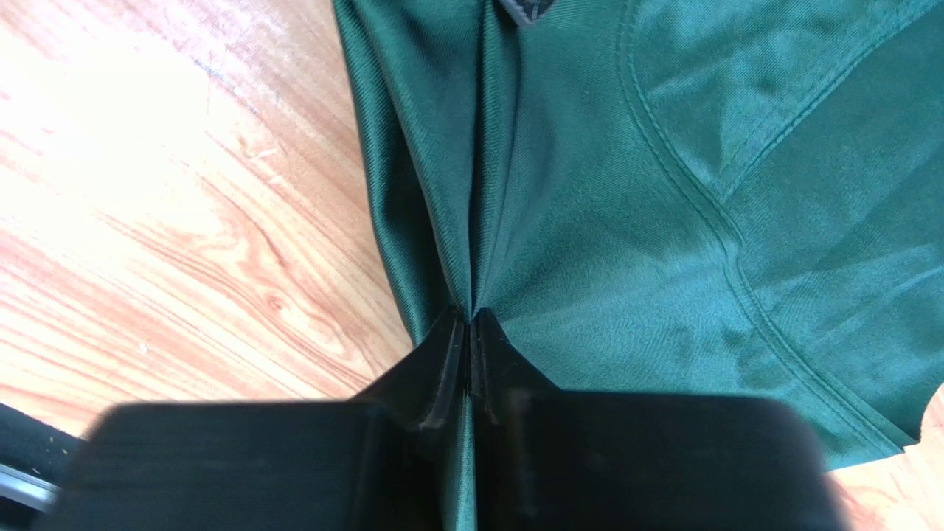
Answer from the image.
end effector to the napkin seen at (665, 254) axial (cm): 3.2
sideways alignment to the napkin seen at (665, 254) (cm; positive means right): 7.4
